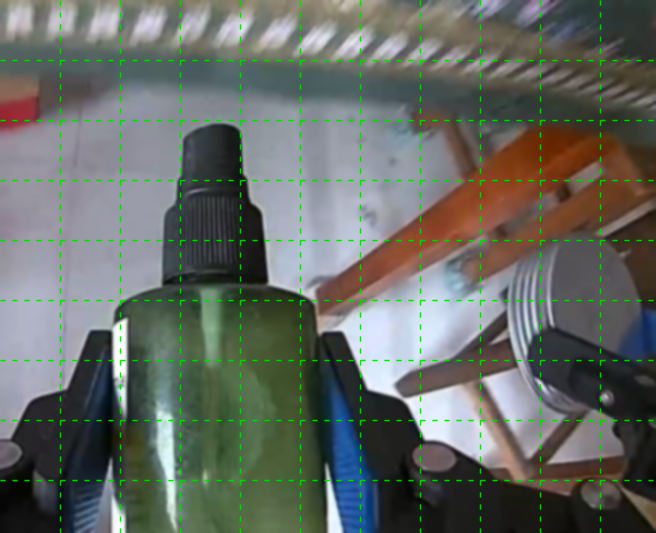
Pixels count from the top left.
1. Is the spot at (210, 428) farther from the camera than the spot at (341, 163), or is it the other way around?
The spot at (341, 163).
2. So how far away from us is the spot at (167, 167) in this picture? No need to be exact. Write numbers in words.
Eighty-nine centimetres.
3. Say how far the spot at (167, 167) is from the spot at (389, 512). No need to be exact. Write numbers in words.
Eighty-eight centimetres.
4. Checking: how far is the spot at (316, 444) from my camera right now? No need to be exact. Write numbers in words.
Ten centimetres.
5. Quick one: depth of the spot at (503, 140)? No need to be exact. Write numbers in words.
One hundred twenty centimetres.
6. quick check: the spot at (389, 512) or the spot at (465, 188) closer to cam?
The spot at (389, 512).
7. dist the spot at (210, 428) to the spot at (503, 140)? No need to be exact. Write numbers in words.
One hundred twenty-two centimetres.
